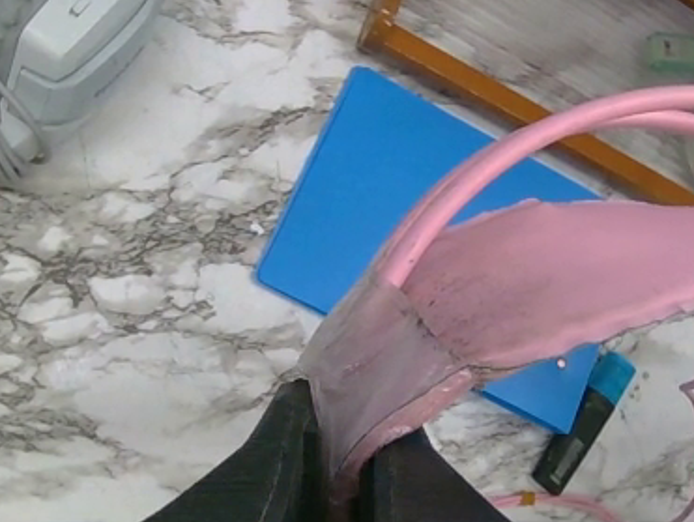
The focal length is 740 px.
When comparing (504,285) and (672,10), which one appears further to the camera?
(672,10)

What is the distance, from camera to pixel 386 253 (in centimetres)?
13.8

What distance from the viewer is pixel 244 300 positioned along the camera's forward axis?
17.15 inches

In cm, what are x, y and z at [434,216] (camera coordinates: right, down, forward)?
(1.7, -0.8, 13.8)

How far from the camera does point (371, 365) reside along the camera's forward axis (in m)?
0.12

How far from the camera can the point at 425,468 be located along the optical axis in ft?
0.31

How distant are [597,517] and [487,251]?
0.43 m

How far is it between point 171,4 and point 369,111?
0.14 metres

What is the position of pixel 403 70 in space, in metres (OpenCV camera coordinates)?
(0.038, -0.126, 0.496)

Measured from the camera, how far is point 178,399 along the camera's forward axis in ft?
1.36

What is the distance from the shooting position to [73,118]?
1.221 feet

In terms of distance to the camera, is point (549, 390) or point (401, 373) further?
point (549, 390)

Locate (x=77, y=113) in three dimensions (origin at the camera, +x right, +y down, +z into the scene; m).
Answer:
(-0.131, -0.072, 0.370)

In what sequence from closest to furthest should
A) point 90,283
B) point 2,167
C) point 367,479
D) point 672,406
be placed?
point 367,479 < point 2,167 < point 90,283 < point 672,406

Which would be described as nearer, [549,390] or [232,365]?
[232,365]

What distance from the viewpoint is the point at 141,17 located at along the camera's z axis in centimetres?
36.6

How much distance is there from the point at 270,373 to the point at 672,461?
0.30 m

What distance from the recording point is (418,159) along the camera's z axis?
0.48m

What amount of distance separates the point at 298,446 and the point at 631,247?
0.07 metres

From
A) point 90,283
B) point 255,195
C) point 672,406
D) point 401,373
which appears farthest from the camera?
point 672,406

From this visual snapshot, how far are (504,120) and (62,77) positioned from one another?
0.964 ft

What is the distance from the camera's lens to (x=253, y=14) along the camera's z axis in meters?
0.47

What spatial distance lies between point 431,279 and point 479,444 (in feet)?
1.19
